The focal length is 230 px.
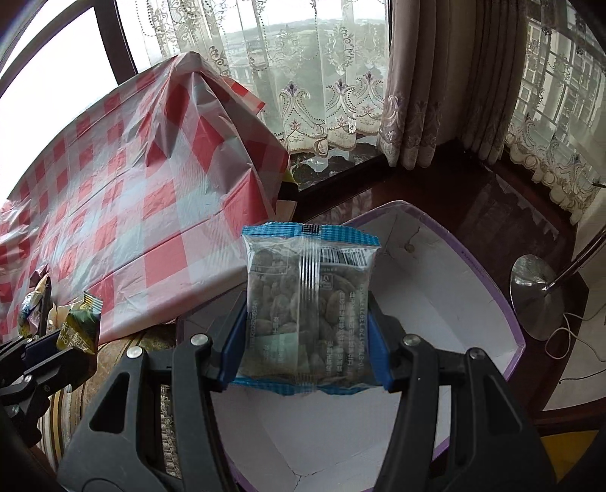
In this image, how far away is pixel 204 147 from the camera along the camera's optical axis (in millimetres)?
255

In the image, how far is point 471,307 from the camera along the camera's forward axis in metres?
0.23

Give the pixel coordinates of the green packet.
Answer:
(81, 327)

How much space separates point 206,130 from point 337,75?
778 millimetres

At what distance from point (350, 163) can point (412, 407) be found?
113.0 cm

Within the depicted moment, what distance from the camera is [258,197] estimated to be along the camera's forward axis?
0.23 meters

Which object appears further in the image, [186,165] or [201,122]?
[186,165]

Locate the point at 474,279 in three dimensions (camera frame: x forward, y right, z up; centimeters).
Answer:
(21.3, 19.1, -5.0)

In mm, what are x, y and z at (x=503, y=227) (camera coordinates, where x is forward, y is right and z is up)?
(937, 1067, 43)

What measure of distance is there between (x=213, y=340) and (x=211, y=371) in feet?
0.05

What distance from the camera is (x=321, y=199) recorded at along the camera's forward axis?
1103 millimetres

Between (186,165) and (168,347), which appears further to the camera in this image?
(186,165)

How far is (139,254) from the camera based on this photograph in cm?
22.5

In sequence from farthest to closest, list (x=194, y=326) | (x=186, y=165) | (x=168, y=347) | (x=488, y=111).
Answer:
(x=488, y=111), (x=186, y=165), (x=194, y=326), (x=168, y=347)

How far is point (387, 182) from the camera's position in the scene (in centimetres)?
113.7

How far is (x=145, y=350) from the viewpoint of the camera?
0.215 ft

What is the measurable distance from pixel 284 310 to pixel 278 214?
45.4cm

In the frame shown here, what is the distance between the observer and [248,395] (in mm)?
244
